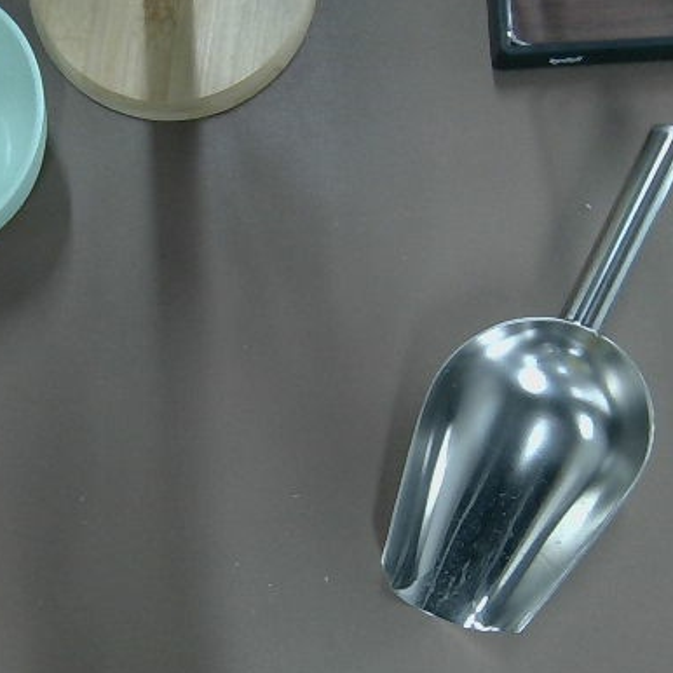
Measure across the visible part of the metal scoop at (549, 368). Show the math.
Real span ≈ 8.4 cm
Edge pixels: (494, 328), (651, 441)
Apparent span = √((651 - 494)² + (441 - 328)²) = 193 px
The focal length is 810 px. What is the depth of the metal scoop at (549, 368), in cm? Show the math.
Distance from the camera = focal length × real span / apparent span = 810 × 8.4 / 193 = 35.3 cm
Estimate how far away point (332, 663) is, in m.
0.39
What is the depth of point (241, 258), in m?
0.41
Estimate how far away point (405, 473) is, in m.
0.37
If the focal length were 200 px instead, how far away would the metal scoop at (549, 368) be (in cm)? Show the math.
Distance from the camera = focal length × real span / apparent span = 200 × 8.4 / 193 = 8.7 cm
